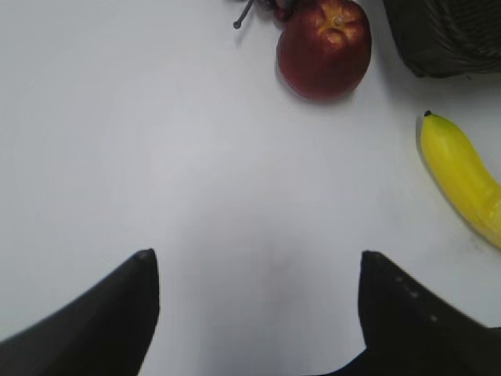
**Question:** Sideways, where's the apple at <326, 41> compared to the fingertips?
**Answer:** right 47 millimeters

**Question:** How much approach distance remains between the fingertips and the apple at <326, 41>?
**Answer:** around 183 millimeters

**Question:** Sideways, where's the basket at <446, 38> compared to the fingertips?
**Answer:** right 131 millimeters

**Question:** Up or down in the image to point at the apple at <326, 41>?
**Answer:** up

